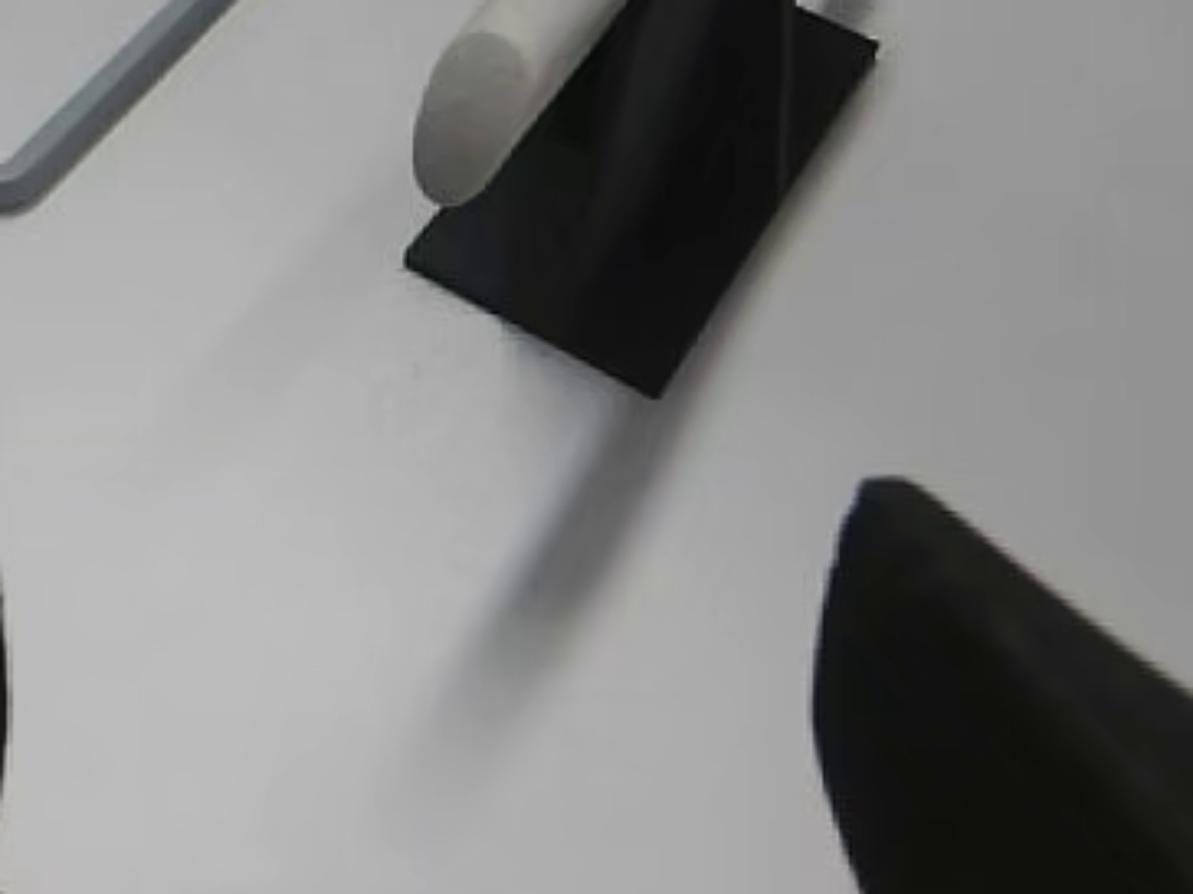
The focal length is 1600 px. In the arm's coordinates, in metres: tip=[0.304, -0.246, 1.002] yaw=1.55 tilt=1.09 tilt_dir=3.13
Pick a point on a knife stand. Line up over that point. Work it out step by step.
Knife stand: pixel (696, 119)
Where the gripper would land: below the picture
Offset right in the picture ≈ 0.076 m
Offset up in the picture ≈ 0.246 m
Picture right, in the arm's axes = (cos(yaw), sin(yaw)) = (cos(1.55), sin(1.55)) = (0.021, 1.000)
Picture up, in the arm's axes = (-sin(yaw), cos(yaw)) = (-1.000, 0.021)
Move = offset right · picture right + offset up · picture up = 0.076 · (0.021, 1.000) + 0.246 · (-1.000, 0.021) = (-0.244, 0.081) m
Target = tip + move = (0.304, -0.246) + (-0.244, 0.081) = (0.060, -0.165) m
Length of the move = √((-0.244)² + 0.081²) = 0.257 m
Lined up before the move (within 0.02 m)? 0.257 ≥ 0.02, so no
